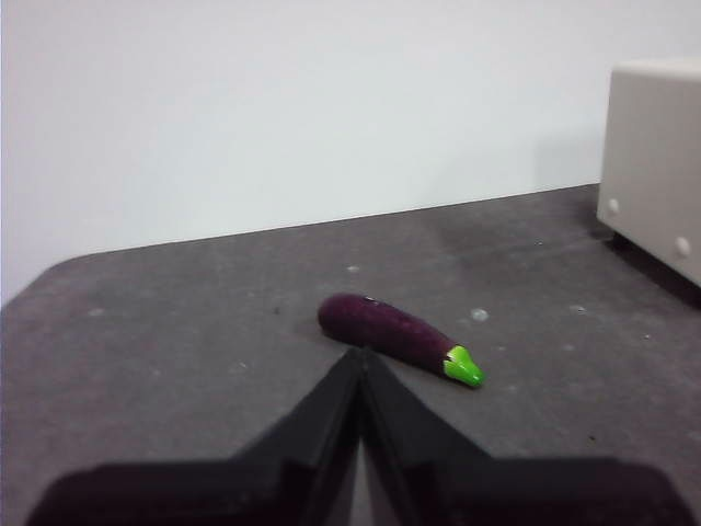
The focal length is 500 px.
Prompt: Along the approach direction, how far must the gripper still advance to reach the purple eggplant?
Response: About 268 mm, forward only.

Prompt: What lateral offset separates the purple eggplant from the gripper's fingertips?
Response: Close to 25 mm right.

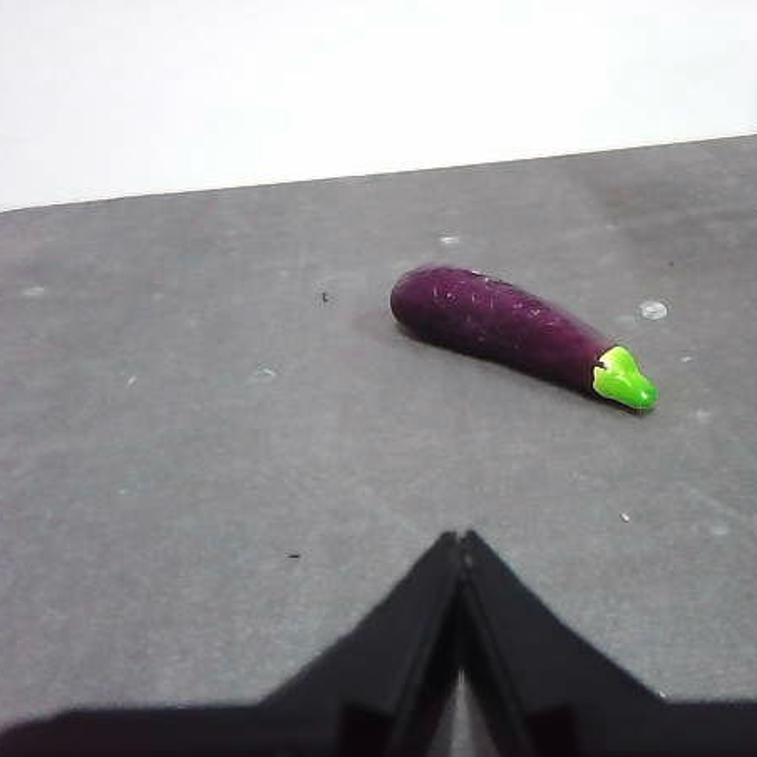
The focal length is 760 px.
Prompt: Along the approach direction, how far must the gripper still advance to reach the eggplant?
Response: About 272 mm, forward only.

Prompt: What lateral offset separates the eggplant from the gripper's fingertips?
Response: Close to 29 mm right.

